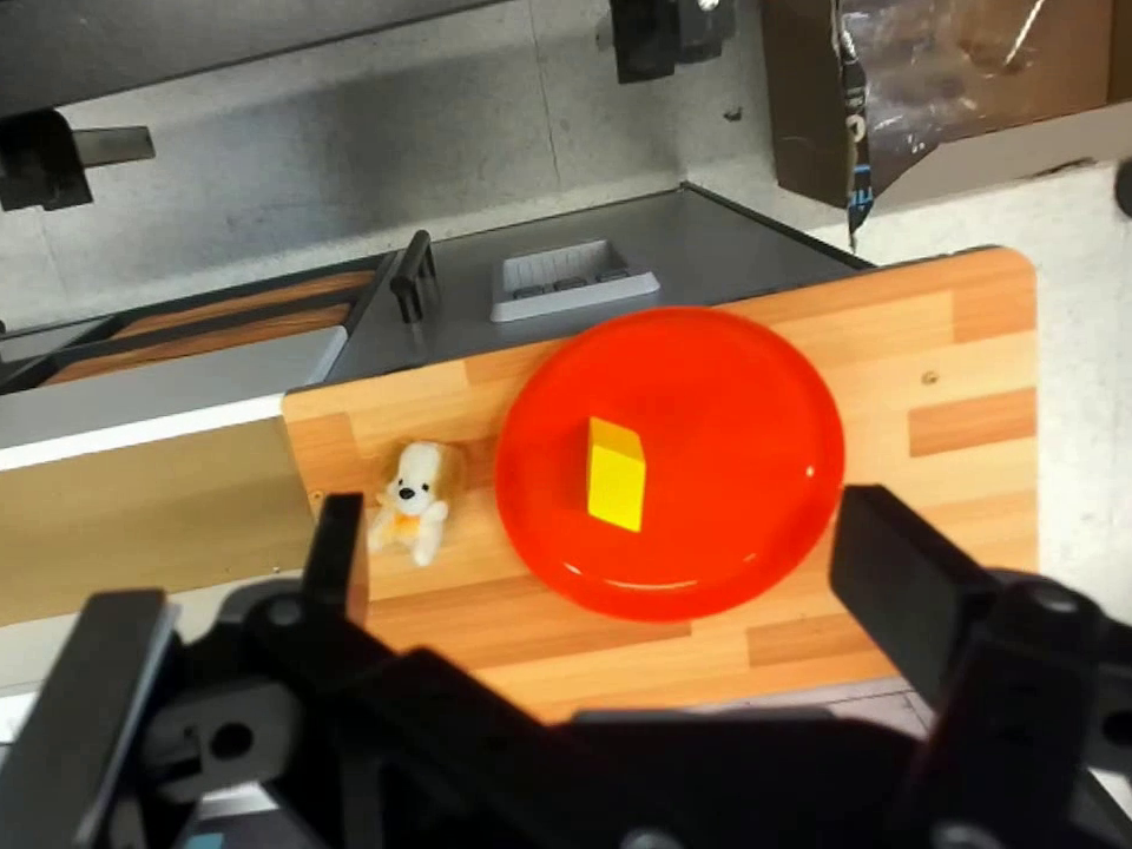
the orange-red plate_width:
18.1 cm
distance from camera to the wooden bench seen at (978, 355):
44.0 cm
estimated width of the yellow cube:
2.8 cm
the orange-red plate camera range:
46.6 cm
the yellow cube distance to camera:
43.2 cm
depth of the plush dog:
45.8 cm
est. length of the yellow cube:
5.3 cm
